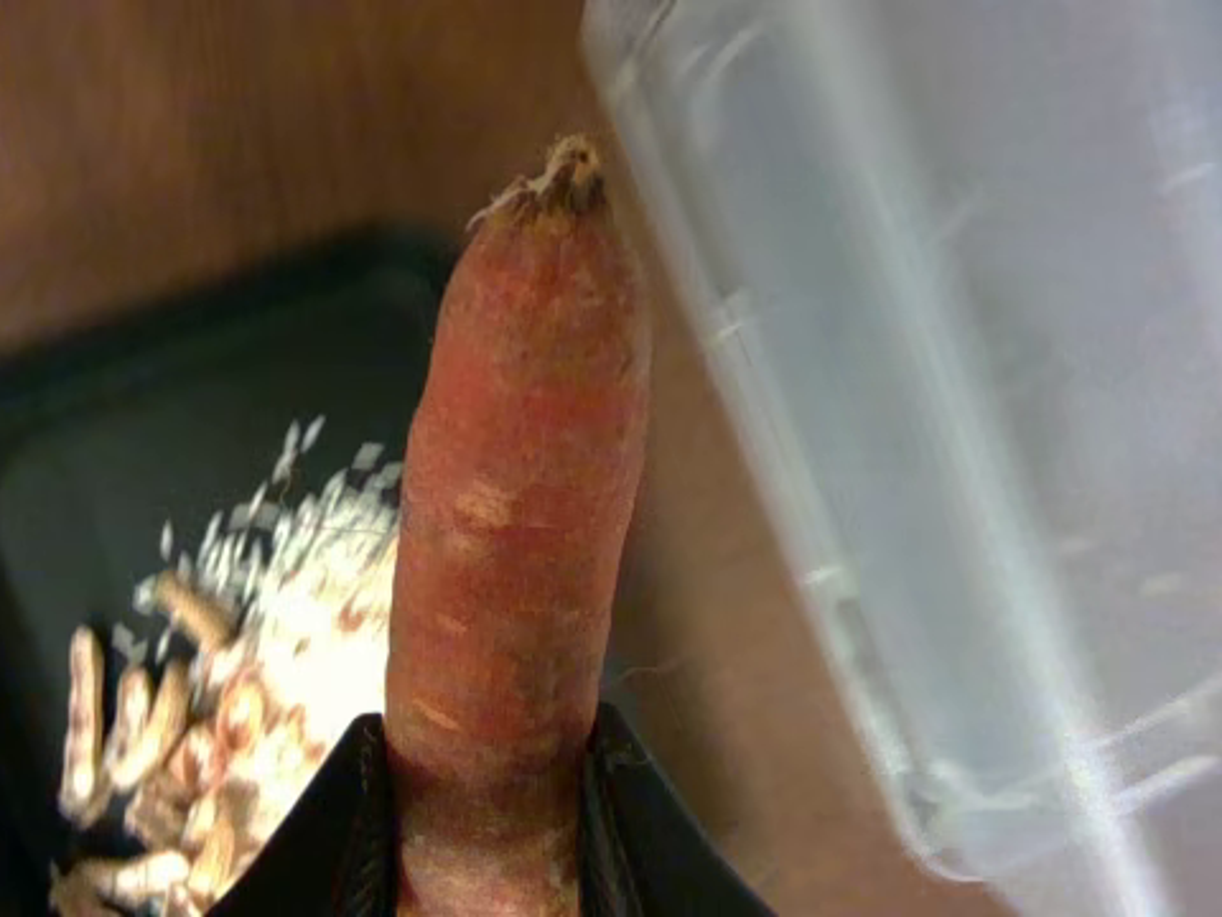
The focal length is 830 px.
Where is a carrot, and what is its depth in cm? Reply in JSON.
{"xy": [530, 421], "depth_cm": 7.4}
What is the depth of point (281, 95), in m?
0.242
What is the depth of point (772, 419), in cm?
26.7
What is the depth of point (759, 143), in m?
0.261
